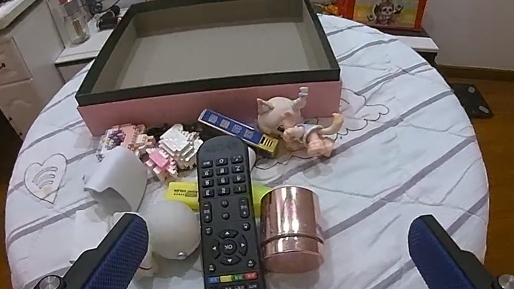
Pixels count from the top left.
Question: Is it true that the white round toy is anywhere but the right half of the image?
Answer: Yes

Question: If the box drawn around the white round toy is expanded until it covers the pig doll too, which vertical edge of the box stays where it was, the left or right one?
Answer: Left

